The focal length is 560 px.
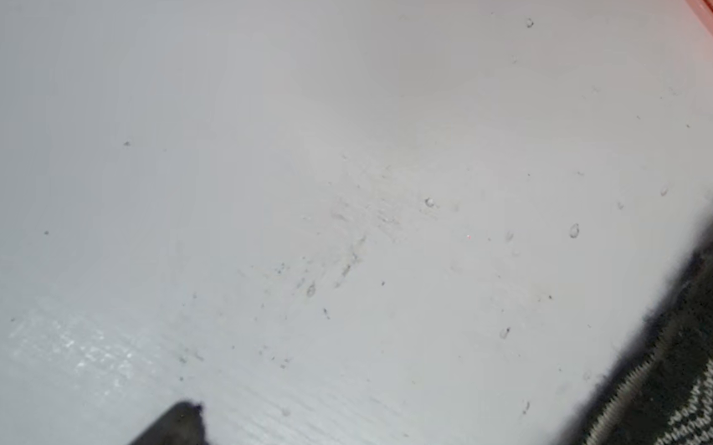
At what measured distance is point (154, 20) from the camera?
0.200 meters

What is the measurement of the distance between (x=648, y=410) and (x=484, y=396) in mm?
76

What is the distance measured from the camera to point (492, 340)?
0.238 metres

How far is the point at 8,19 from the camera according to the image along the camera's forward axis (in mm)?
198

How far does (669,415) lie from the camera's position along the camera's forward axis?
0.811 feet

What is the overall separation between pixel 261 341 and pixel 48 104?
10.4 centimetres

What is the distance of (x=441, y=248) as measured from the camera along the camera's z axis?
0.227m

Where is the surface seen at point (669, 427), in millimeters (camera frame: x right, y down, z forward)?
(140, 85, 249)

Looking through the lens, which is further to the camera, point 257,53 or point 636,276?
point 636,276

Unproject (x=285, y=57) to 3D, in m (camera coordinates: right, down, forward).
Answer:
(-0.024, -0.056, 0.206)

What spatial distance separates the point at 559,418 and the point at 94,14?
23.1 centimetres

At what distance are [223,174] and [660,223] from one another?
181 mm

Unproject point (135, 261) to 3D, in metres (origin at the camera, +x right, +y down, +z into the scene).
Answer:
(-0.072, 0.010, 0.219)

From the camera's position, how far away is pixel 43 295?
0.220 m

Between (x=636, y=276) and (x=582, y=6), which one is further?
(x=636, y=276)

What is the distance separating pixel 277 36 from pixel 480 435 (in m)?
0.170

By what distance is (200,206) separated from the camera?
21.6 centimetres

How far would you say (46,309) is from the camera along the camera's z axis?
0.725 feet

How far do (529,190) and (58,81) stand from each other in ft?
0.559

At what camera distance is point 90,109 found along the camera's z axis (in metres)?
0.206

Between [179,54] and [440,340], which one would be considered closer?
[179,54]
